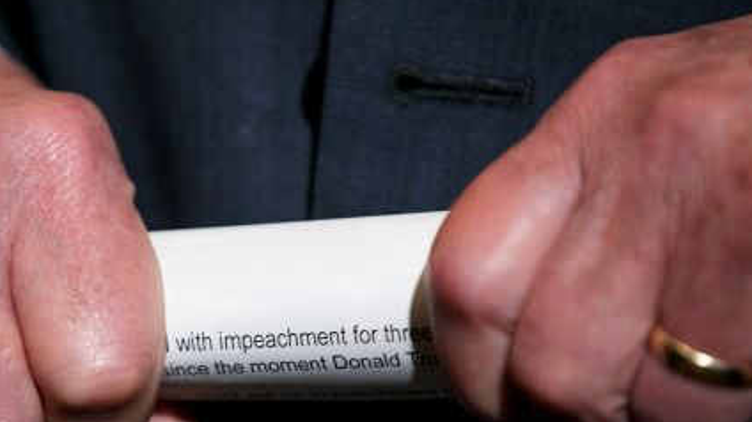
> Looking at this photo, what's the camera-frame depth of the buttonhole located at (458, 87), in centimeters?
25.8 cm
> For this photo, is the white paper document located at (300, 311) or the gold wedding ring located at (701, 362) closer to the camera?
the gold wedding ring
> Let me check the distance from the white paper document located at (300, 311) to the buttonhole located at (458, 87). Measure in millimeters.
61 mm
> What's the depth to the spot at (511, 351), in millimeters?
217 mm
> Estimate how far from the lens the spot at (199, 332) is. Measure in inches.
9.6 in
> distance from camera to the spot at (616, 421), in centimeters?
21.6 cm
